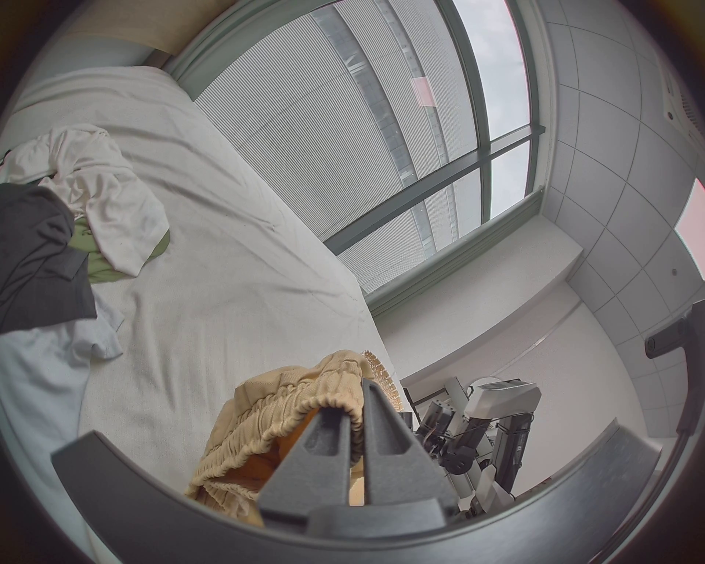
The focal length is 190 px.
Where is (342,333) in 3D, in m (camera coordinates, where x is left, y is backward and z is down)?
(0.038, -0.754, 0.209)

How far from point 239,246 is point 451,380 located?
241.2cm

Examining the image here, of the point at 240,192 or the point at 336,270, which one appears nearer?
the point at 240,192

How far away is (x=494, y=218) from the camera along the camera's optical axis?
1.74m

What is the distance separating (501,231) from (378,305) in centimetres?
169.2

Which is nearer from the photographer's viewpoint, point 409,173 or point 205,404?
point 205,404

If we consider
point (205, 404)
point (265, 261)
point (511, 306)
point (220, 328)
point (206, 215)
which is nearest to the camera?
point (205, 404)

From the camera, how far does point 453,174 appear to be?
1283mm

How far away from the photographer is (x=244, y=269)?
427 millimetres

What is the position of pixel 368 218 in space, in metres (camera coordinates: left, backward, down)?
(-0.134, -1.453, -0.501)

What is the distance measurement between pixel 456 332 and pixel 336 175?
5.980 feet

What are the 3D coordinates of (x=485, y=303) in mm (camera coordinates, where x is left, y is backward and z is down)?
(-1428, -1767, 231)

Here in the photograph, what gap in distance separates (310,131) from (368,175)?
502 millimetres

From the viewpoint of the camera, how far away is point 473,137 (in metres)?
1.19

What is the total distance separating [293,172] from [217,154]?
1.840 feet

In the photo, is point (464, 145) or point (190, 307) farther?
point (464, 145)

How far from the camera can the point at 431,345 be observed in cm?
184.7

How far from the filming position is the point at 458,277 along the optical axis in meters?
2.02

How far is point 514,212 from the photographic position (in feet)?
5.55

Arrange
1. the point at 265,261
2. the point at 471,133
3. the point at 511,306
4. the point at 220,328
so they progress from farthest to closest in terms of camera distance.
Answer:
the point at 511,306, the point at 471,133, the point at 265,261, the point at 220,328

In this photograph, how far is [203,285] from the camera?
0.972 ft

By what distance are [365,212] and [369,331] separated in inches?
35.67

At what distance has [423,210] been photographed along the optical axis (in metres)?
1.48
